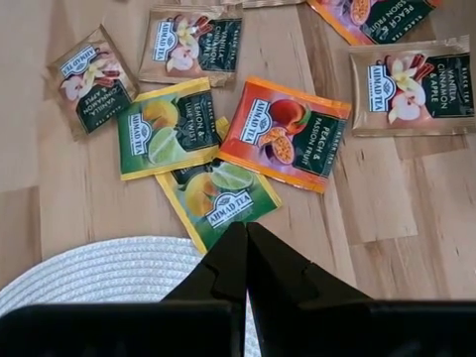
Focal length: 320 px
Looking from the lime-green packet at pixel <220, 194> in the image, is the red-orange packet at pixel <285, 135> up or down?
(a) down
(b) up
b
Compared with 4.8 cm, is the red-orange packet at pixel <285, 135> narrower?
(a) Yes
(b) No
b
